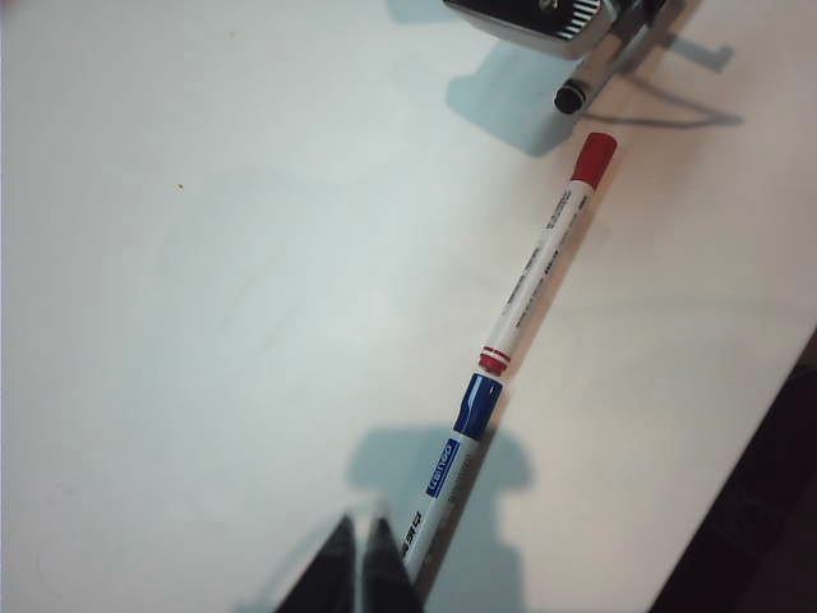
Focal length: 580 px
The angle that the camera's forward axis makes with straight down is 21 deg.
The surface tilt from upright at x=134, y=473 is 90 deg.
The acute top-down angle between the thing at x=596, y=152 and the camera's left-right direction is 61 deg.
